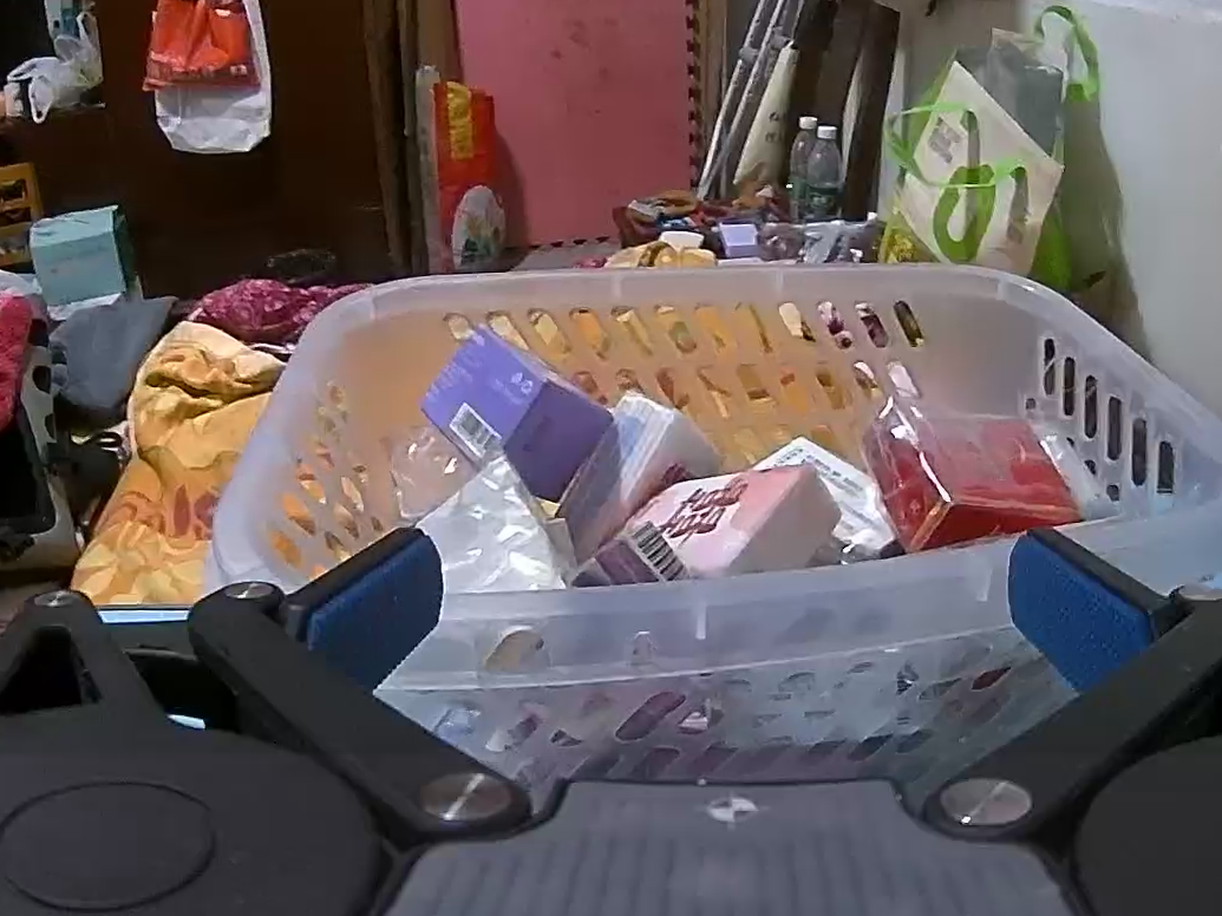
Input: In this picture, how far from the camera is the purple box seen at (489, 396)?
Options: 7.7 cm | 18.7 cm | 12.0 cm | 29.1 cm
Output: 29.1 cm
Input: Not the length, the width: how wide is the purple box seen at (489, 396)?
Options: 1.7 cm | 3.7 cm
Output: 3.7 cm
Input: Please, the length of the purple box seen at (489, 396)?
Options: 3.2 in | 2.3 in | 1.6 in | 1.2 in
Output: 2.3 in
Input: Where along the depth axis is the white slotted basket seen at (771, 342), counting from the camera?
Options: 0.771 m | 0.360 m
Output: 0.360 m
